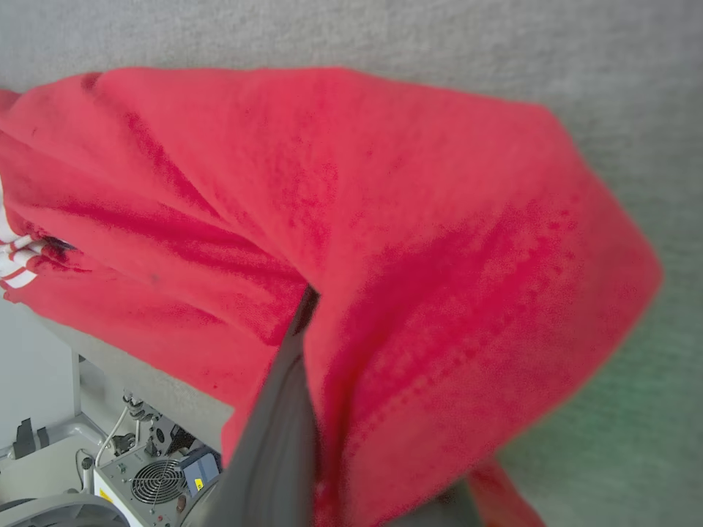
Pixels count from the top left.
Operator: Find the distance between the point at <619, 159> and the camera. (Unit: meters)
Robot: 0.08 m
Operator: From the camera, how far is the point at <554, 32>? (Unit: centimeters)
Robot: 8 cm
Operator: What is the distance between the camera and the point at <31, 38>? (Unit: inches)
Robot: 8 in
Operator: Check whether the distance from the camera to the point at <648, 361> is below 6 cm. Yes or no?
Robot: no
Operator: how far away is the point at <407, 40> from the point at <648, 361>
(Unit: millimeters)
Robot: 98 mm
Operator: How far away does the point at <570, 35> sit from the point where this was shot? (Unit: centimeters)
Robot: 8 cm
